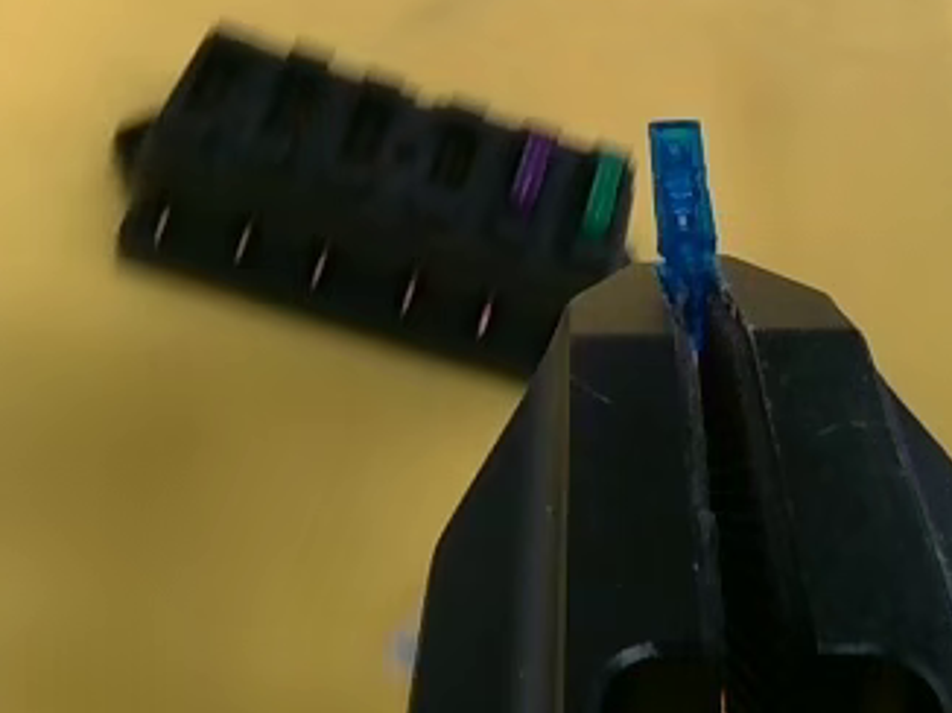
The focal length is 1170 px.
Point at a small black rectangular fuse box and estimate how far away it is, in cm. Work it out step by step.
Pixel: (299, 182)
Endpoints: (335, 318), (404, 89)
Span in the image = sqrt((404 - 335)**2 + (318 - 89)**2) = 239 px
Physical span ~ 4.7 cm
Distance = focal length * physical span / span in the image = 1170 * 4.7 / 239 = 23.0 cm
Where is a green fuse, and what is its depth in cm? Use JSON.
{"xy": [605, 188], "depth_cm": 23.5}
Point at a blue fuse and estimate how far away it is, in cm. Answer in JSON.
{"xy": [676, 150], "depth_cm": 10.7}
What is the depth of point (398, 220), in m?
0.219
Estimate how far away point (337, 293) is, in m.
0.226
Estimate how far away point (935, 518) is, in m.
0.066
